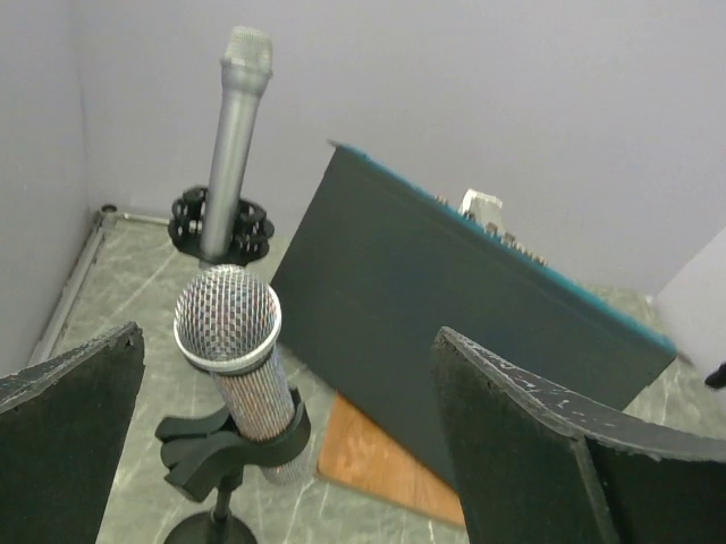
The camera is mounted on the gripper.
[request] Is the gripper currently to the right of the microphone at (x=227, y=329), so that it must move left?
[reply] yes
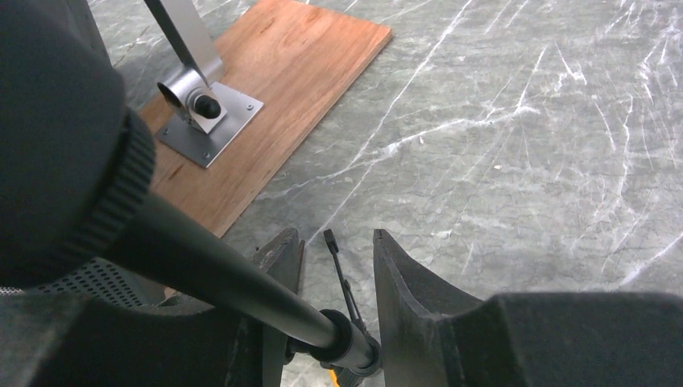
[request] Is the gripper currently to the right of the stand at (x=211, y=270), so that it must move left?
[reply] yes
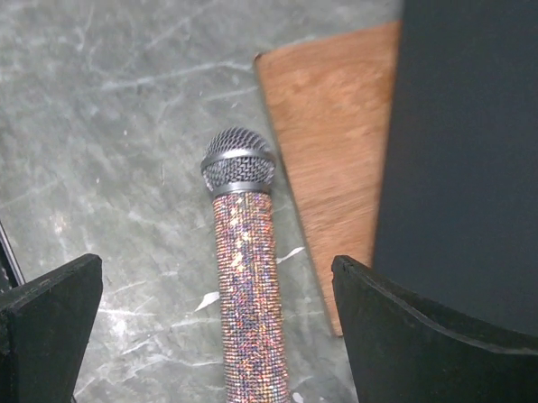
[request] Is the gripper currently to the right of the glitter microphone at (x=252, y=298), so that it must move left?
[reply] no
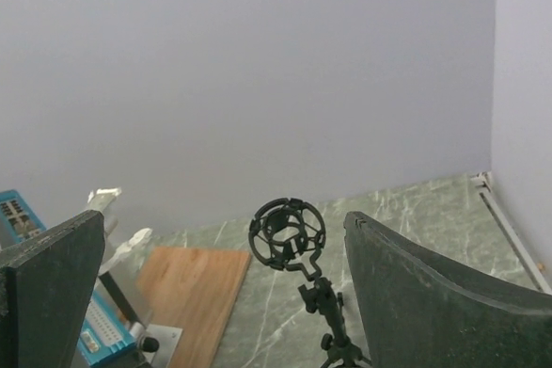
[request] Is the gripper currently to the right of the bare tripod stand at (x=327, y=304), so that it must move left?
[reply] no
